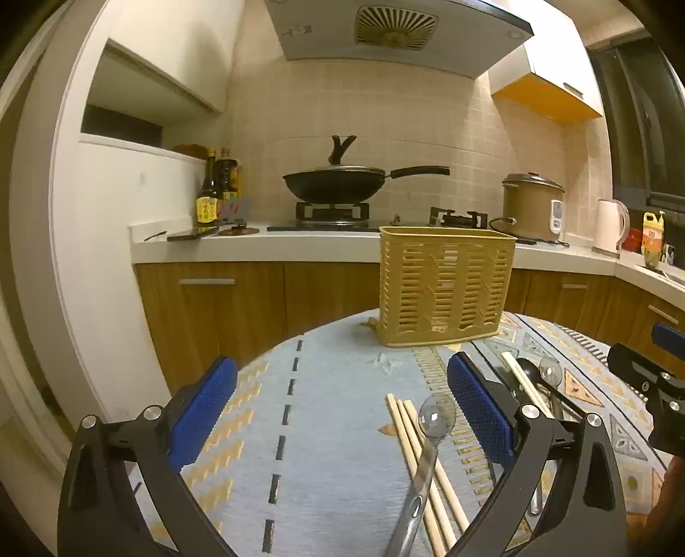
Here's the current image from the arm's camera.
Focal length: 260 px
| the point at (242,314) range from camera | 0.55 m |
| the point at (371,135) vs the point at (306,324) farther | The point at (371,135) |
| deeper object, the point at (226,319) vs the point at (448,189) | The point at (448,189) |
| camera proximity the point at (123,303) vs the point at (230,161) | The point at (123,303) |
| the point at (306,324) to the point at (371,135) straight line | 0.83 m |
